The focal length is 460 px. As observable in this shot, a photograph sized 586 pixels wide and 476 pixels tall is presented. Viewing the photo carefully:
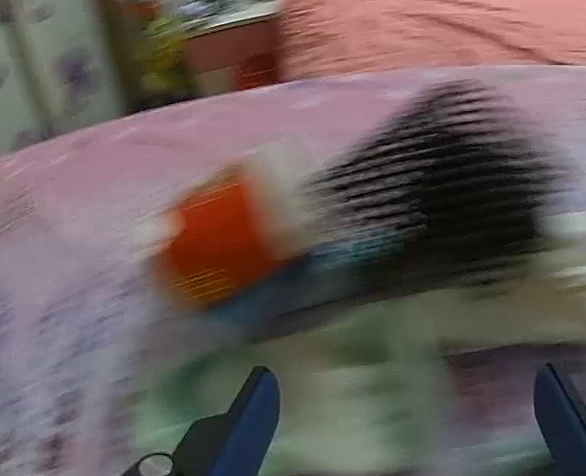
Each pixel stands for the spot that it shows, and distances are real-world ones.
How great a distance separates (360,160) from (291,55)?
49.08 inches

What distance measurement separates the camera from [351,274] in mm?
210

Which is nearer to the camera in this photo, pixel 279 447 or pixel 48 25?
pixel 279 447

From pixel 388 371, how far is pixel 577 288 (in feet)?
0.28

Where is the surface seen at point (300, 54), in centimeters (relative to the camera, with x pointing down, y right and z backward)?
(-54.0, 0.0, -129.7)

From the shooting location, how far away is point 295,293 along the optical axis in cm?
21.0

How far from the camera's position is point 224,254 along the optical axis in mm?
188

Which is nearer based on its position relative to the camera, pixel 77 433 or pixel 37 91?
pixel 77 433

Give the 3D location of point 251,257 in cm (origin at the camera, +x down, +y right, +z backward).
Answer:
(0.8, -1.7, -18.8)

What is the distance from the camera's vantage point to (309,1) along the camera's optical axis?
62.26 inches

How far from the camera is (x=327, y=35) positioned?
1.30 metres

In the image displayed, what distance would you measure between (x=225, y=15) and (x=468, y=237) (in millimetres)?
1957

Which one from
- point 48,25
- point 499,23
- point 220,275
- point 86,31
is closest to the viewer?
point 220,275

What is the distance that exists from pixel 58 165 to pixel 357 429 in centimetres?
39.0

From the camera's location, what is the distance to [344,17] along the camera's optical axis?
1418 millimetres

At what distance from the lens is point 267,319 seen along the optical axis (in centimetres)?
20.8

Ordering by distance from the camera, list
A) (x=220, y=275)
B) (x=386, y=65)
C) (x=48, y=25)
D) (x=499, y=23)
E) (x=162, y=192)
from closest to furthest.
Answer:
1. (x=220, y=275)
2. (x=162, y=192)
3. (x=386, y=65)
4. (x=499, y=23)
5. (x=48, y=25)

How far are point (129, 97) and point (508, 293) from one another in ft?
7.81

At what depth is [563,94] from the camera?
13.72 inches

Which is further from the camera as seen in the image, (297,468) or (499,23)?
(499,23)

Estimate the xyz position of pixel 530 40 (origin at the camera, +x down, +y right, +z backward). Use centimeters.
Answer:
(-60.6, 66.8, -114.8)

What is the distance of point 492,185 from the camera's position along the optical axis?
0.17 m

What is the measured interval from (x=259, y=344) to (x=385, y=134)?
10.8 centimetres
